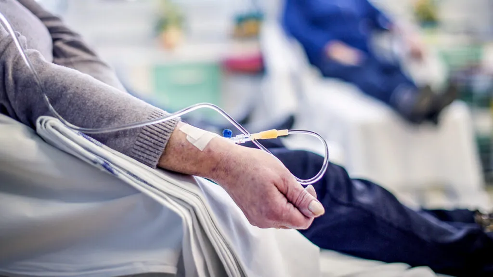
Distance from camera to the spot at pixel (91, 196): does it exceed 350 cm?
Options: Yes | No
No
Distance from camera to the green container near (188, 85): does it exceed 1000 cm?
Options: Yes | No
No
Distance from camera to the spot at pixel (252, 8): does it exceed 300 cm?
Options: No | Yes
Yes
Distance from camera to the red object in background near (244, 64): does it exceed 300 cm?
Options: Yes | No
Yes
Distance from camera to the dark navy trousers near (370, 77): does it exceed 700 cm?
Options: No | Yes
No
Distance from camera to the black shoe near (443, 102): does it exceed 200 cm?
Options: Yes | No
Yes
